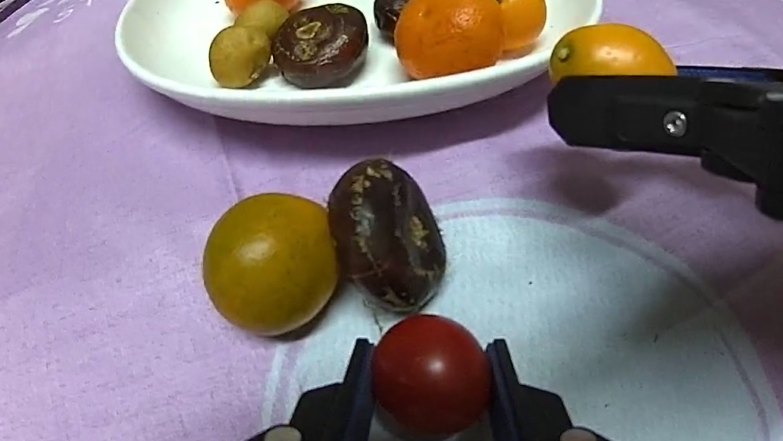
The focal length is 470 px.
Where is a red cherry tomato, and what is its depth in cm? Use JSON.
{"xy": [430, 373], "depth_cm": 10.3}
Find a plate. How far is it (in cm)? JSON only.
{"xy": [156, 40], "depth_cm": 19.8}
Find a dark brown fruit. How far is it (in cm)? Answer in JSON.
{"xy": [386, 234], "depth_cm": 11.7}
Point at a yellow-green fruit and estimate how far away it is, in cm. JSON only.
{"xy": [269, 263], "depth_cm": 11.2}
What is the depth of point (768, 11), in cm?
29.8
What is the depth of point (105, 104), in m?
0.19
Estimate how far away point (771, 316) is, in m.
0.14
